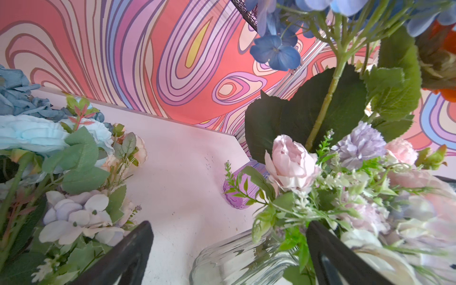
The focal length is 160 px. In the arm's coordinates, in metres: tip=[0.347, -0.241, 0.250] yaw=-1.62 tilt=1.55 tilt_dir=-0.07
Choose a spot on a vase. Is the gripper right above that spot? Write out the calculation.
Vase: at (239, 204)
Where the gripper would land: below the image
Offset right in the image: about 0.218 m
Offset up in the image: about 0.280 m
Image right, in the arm's axes = (cos(yaw), sin(yaw)) = (cos(-1.62), sin(-1.62)) = (-0.049, -0.999)
Image up, in the arm's axes = (-sin(yaw), cos(yaw)) = (0.999, -0.049)
Move = offset right * image right + offset up * image up = 0.218 * (-0.049, -0.999) + 0.280 * (0.999, -0.049) = (0.269, -0.232) m
New position = tip + move = (0.347, -0.241) + (0.269, -0.232) = (0.616, -0.473) m
Length of the move = sqrt(0.269^2 + (-0.232)^2) = 0.355 m
Lined up (within 0.02 m)? 0.355 >= 0.02, so no
